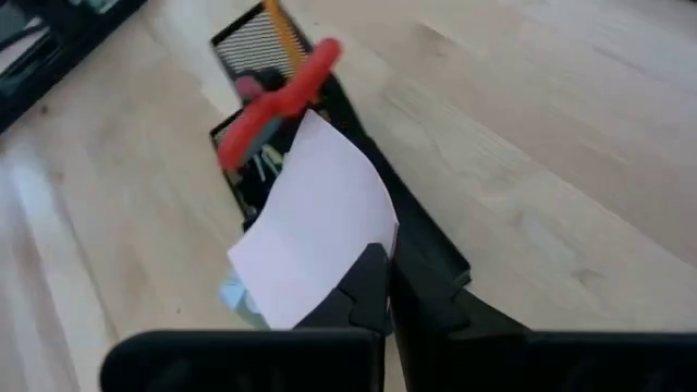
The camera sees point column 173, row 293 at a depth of 29.2 cm.
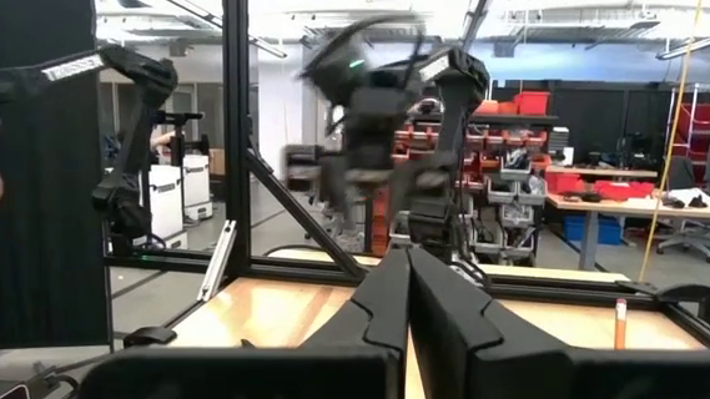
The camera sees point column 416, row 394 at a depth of 42.8 cm.
